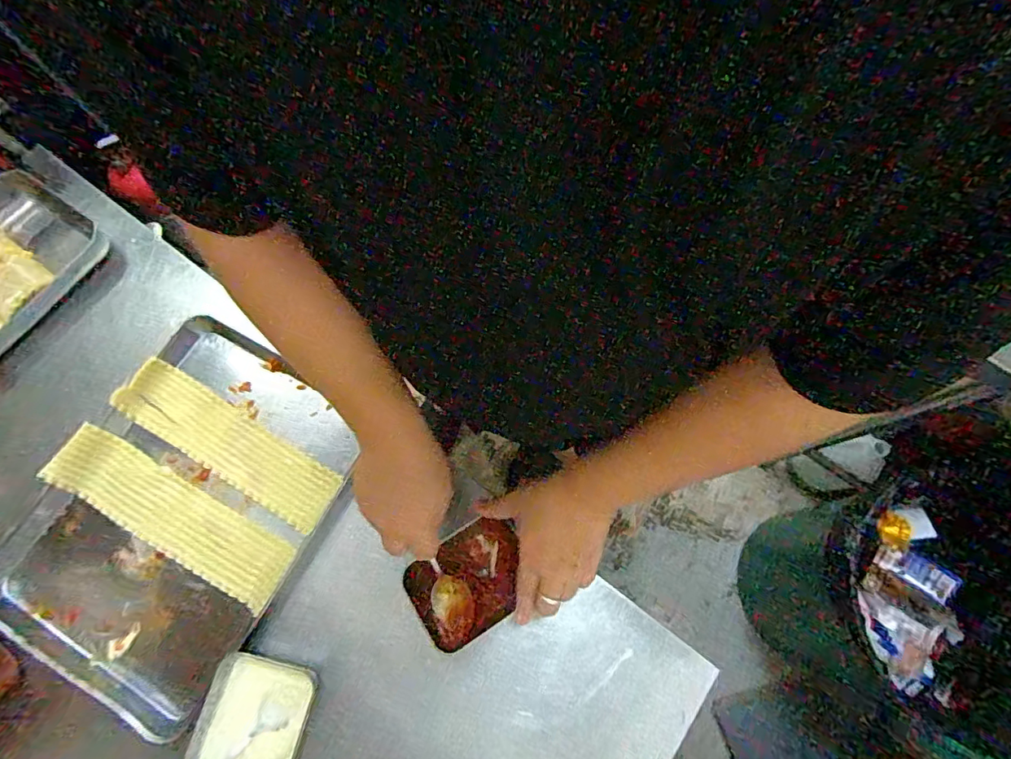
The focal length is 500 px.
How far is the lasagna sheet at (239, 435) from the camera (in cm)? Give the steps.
Edge pixels: (132, 377), (328, 507)
Actual size ≈ 29.0 cm
Apparent size = √((328 - 132)² + (507 - 377)²) = 235 px
Distance from the camera = focal length · actual size / apparent size = 500 · 29.0 / 235 = 61.7 cm
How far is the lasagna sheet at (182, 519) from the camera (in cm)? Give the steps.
Edge pixels: (62, 447), (279, 583)
Actual size ≈ 29.8 cm
Apparent size = √((279 - 62)² + (583 - 447)²) = 256 px
Distance from the camera = focal length · actual size / apparent size = 500 · 29.8 / 256 = 58.2 cm
